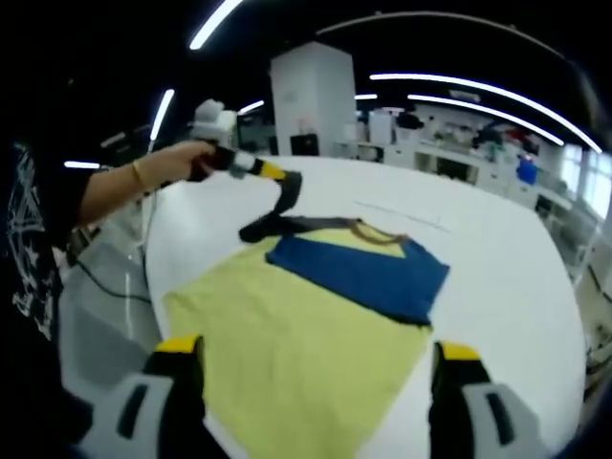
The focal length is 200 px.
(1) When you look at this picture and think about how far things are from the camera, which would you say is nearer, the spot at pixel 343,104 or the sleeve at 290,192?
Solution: the sleeve at 290,192
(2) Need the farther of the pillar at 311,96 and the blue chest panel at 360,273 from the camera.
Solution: the pillar
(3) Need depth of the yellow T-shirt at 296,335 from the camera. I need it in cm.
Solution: 23.2 cm
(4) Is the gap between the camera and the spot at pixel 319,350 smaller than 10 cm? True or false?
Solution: false
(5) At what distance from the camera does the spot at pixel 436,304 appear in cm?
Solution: 24.5 cm
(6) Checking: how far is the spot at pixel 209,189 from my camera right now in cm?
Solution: 89.1 cm
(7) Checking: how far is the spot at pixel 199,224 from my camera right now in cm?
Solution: 54.3 cm
